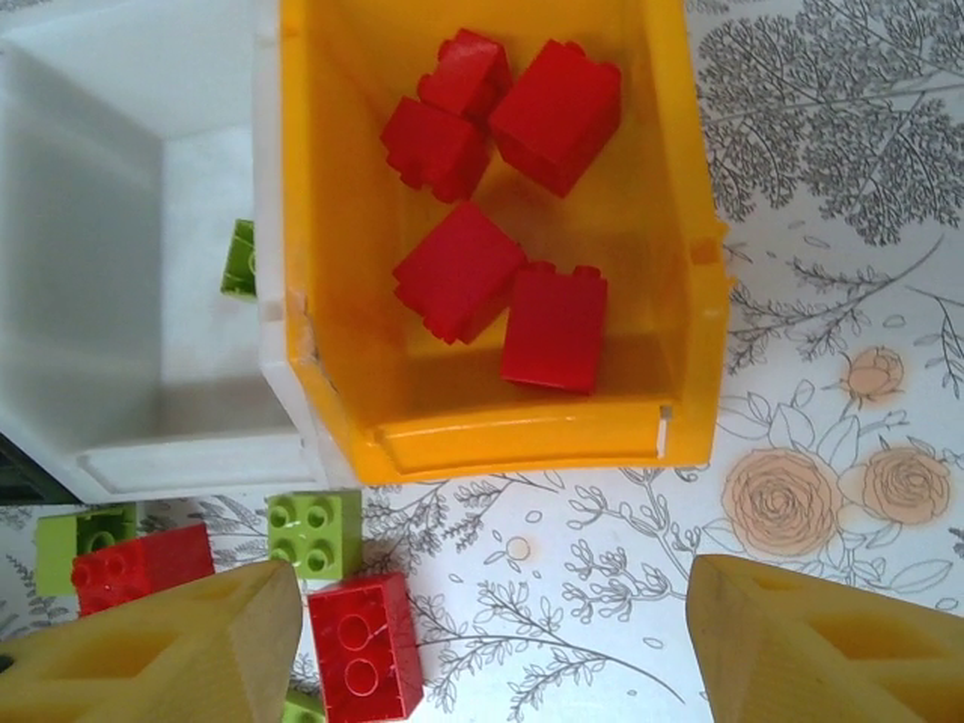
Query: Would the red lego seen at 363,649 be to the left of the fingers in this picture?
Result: yes
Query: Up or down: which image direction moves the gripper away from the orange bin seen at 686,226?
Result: down
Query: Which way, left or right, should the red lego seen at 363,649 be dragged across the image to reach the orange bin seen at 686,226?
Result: right
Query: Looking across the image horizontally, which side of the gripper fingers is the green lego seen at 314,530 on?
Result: left
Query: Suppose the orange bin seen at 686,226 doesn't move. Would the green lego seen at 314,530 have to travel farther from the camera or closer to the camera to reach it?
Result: closer
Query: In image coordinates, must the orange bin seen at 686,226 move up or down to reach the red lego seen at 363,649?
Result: down
